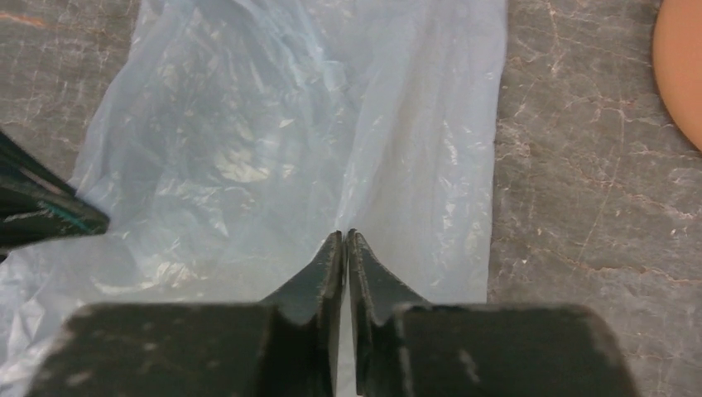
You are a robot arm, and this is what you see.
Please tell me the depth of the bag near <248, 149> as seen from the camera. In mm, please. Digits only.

263

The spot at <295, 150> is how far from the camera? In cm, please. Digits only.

26.0

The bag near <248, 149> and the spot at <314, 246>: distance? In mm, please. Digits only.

86

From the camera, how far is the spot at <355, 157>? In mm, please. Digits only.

252

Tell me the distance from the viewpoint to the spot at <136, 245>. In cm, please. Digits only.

25.4

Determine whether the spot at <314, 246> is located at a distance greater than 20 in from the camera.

nope

